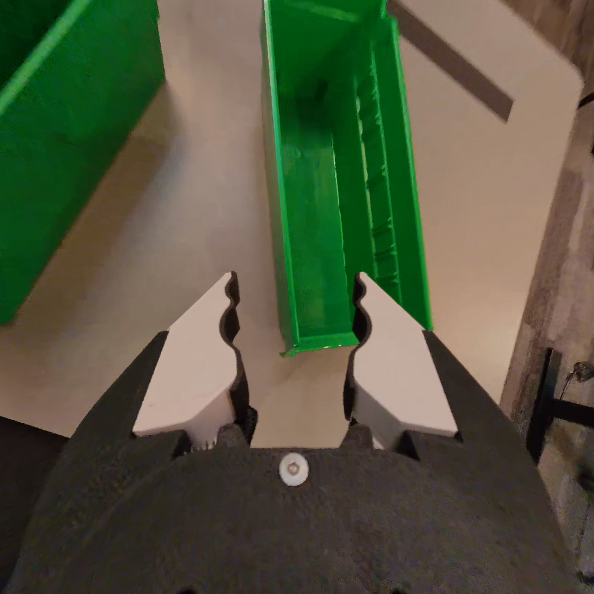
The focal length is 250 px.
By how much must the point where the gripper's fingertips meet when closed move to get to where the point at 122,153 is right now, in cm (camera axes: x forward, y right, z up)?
(7.9, -16.2, 11.8)

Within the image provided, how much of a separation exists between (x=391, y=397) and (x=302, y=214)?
23.5 cm

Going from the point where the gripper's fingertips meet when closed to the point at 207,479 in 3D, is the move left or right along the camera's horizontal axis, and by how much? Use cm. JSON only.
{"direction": "left", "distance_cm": 1.8}

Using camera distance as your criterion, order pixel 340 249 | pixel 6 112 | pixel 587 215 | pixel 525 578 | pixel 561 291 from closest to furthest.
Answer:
1. pixel 525 578
2. pixel 6 112
3. pixel 340 249
4. pixel 561 291
5. pixel 587 215

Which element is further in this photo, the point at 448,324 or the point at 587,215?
the point at 587,215

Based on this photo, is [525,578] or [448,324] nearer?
[525,578]

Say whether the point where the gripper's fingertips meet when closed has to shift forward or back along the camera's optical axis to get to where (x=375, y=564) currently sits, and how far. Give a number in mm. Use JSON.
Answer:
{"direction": "back", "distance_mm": 114}

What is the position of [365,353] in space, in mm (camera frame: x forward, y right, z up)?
(81, 22, -18)

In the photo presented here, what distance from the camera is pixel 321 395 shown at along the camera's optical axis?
25.8cm

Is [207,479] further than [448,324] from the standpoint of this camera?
No

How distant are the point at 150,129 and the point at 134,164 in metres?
0.04

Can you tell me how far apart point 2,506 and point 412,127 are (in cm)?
56.3

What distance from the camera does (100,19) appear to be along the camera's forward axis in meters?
0.15

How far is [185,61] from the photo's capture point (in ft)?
0.83

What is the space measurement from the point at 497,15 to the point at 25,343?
728 mm

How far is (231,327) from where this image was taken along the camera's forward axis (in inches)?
4.04

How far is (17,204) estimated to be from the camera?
156 millimetres

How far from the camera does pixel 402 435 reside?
0.06 meters

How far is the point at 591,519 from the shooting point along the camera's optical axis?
1.25 m

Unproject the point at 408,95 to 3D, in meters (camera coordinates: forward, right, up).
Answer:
(0.325, 0.146, 0.263)

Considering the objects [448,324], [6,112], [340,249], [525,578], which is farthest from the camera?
[448,324]

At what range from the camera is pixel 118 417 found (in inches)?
2.44

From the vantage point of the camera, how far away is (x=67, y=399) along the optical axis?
0.20 metres

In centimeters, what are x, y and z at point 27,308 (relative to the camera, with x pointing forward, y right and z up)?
(20.2, -21.8, -0.9)

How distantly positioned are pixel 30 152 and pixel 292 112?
0.771 ft

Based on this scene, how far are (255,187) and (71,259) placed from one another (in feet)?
0.58

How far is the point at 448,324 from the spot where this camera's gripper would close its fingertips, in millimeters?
247
